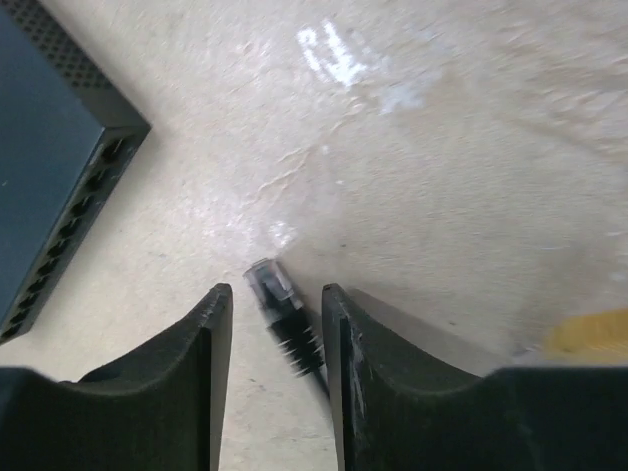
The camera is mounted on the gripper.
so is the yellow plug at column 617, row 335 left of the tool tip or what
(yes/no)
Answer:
no
